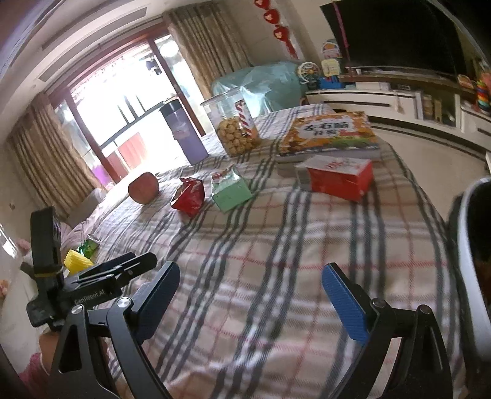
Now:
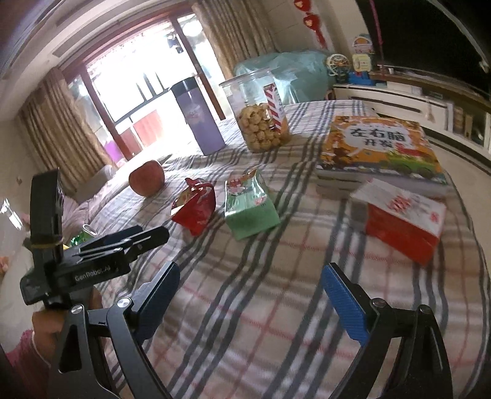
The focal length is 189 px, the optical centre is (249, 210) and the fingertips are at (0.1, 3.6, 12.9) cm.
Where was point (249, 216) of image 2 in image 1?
[229, 193]
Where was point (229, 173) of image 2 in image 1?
[213, 174]
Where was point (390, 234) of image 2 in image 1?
[328, 186]
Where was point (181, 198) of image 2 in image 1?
[177, 192]
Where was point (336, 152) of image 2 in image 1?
[291, 144]
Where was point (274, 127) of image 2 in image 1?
[246, 134]
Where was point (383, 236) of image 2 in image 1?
[324, 189]
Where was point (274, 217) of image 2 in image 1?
[247, 192]
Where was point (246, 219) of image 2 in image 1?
[227, 195]
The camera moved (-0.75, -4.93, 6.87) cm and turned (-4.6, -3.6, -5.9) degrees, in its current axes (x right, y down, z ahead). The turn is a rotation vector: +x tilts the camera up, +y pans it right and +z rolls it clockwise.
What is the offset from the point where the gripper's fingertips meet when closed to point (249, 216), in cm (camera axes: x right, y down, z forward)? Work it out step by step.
Match in image 1: (229, 193)
Lens distortion: small
Corrected for the turn = (229, 193) rotated by (4.6, 3.6, 5.9) degrees = (243, 176)
Shift in y = 176 - 216 = -40 px
Pixels from centre = 176 - 210 = -34 px
Depth = (focal length * move down - pixels from centre * move ahead) / shift = (189 * (-4.93) - (-34) * 6.87) / (-40) = (-931.77 - (-233.58)) / (-40) = -698.19 / (-40) = 17.5 cm
Right of the camera = (x - centre x) * depth / focal length = (249 - 249) * 17.5 / 189 = 0.0 cm
Down from the camera = (y - centre y) * depth / focal length = (216 - 210) * 17.5 / 189 = 0.6 cm
Offset = (right, down, depth) - fingertips = (0.0, 0.6, 17.5) - (0.1, 3.6, 12.9) = (-0.1, -3.0, 4.6) cm
Between the fingers? no
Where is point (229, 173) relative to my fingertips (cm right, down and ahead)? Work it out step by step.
Match in image 1: (213, 174)
Lens distortion: small
Corrected for the turn = (213, 174) rotated by (4.6, 3.6, 5.9) degrees = (229, 155)
Shift in y = 155 - 173 = -18 px
Pixels from centre = 155 - 210 = -55 px
Depth = (focal length * move down - pixels from centre * move ahead) / shift = (189 * (-4.93) - (-55) * 6.87) / (-18) = (-931.77 - (-377.85)) / (-18) = -553.92 / (-18) = 30.8 cm
Right of the camera = (x - centre x) * depth / focal length = (229 - 249) * 30.8 / 189 = -3.3 cm
Down from the camera = (y - centre y) * depth / focal length = (173 - 210) * 30.8 / 189 = -6.0 cm
Offset = (right, down, depth) - fingertips = (-3.3, -6.0, 30.8) - (0.1, 3.6, 12.9) = (-3.4, -9.6, 17.9) cm
Between the fingers? no
